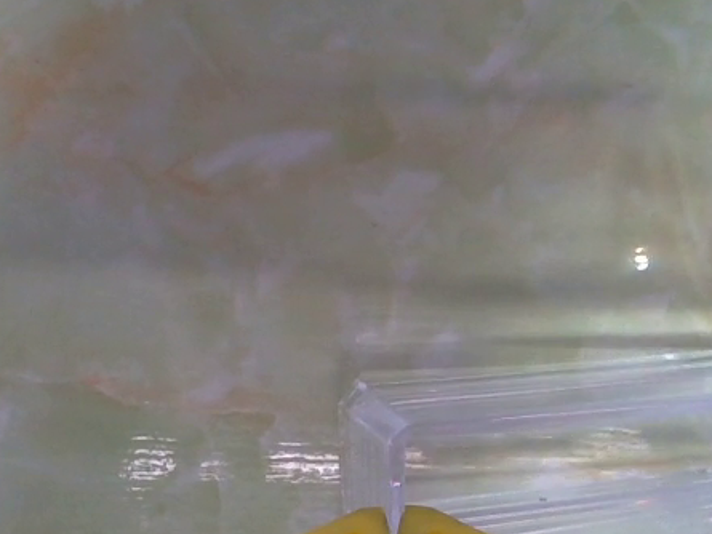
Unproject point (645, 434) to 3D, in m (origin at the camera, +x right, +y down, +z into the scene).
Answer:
(0.076, 0.044, 0.159)

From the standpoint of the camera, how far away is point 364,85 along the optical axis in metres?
0.14

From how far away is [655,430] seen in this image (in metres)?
0.16

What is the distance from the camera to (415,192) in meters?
0.14

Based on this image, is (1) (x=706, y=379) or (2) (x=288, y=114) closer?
(2) (x=288, y=114)

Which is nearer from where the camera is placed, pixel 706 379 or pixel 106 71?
pixel 106 71

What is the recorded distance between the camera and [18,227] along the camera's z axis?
137mm

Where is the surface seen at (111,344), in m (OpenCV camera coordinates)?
(-0.055, 0.018, 0.143)

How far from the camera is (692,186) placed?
5.76 inches

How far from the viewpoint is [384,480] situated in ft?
0.51

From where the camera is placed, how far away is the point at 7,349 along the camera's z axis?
0.14 metres

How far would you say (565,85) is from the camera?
0.14 metres

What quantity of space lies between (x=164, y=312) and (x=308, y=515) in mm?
62

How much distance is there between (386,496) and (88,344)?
7.9 cm

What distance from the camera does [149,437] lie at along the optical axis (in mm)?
148

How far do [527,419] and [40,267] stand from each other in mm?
119

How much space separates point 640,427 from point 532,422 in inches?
1.19

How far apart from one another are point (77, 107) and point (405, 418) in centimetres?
9.9

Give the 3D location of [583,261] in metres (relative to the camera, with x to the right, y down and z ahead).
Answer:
(0.054, -0.001, 0.148)

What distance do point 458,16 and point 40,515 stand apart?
150mm
